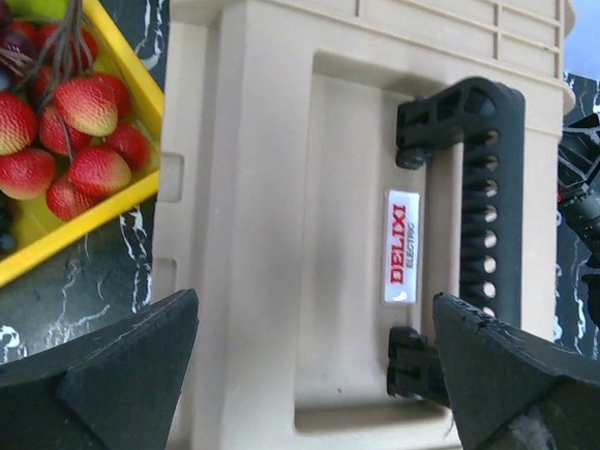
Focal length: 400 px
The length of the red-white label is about 2.3 in.
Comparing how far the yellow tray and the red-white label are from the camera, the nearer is the red-white label.
